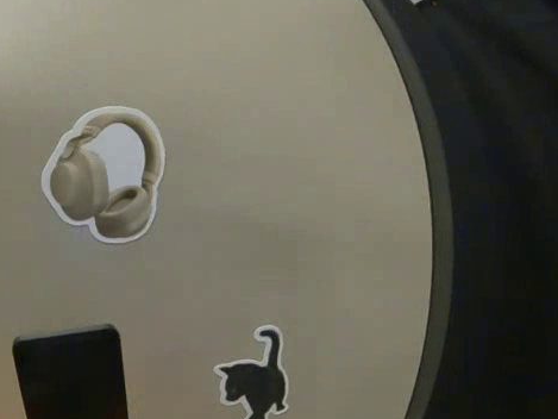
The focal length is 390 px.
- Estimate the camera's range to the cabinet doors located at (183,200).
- 0.140 metres.
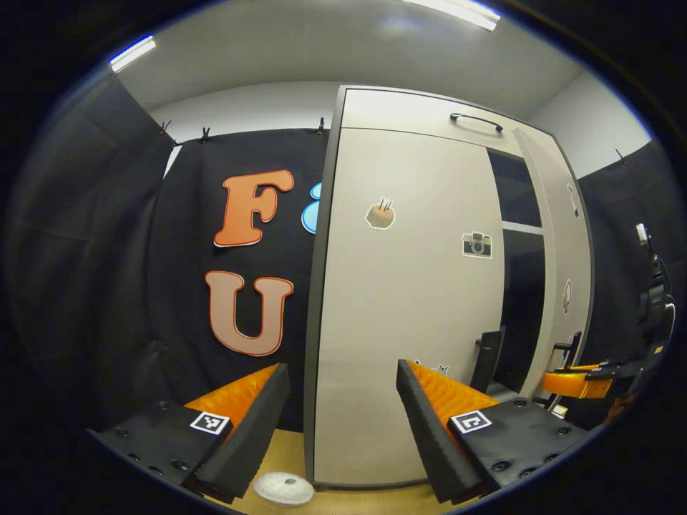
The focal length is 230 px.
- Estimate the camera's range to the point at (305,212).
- 0.725 metres.
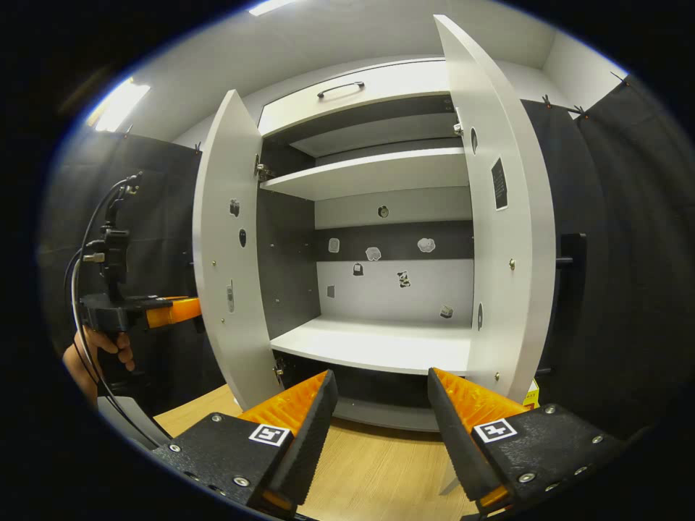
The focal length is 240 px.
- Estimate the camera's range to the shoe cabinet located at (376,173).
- 0.446 metres.
